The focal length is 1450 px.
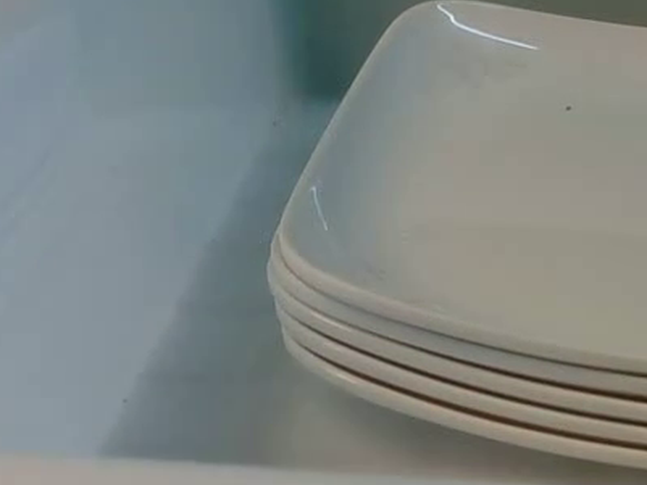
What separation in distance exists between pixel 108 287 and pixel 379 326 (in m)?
0.090

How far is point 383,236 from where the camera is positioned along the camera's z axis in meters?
0.445

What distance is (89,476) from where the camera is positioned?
14.9cm

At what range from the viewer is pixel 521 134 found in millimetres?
509

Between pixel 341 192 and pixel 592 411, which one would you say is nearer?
pixel 592 411

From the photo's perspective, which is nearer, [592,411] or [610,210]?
[592,411]

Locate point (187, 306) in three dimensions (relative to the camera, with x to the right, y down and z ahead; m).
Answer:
(-0.042, 0.021, 0.474)

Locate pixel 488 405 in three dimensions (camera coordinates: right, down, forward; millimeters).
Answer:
(41, 41, 362)

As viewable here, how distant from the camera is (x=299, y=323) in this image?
38.1 centimetres

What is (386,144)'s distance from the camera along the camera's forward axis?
0.497 meters

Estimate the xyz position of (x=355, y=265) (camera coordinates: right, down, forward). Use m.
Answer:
(0.009, 0.006, 0.418)

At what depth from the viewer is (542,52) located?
21.73 inches

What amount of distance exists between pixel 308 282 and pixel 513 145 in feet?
0.494

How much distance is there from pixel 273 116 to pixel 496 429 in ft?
0.836

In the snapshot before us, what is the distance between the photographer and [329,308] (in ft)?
1.226

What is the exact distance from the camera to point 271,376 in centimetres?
43.6

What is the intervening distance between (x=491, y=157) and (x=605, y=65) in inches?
3.13

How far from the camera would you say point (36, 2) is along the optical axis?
1.249 feet

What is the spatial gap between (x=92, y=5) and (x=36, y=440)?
0.397ft

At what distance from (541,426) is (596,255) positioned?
0.096m
